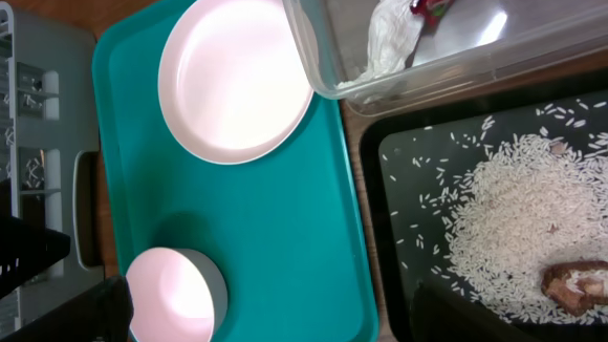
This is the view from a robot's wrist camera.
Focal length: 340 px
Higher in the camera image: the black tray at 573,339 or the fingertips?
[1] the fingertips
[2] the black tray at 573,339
[1] the fingertips
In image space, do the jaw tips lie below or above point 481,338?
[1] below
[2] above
[2] above
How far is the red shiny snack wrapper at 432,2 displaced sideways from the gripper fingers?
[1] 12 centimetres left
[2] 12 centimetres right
[2] 12 centimetres right
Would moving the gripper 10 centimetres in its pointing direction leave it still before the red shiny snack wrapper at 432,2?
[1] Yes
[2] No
[1] Yes
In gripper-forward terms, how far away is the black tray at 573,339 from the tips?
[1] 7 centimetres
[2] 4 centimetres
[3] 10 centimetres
[3] 10 centimetres
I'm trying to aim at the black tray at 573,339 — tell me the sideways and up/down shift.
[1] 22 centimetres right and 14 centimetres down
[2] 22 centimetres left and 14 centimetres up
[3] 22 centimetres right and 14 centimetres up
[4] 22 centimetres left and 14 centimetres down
[1] 22 centimetres right and 14 centimetres down
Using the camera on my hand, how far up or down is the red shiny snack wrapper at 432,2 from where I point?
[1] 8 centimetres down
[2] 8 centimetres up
[2] 8 centimetres up
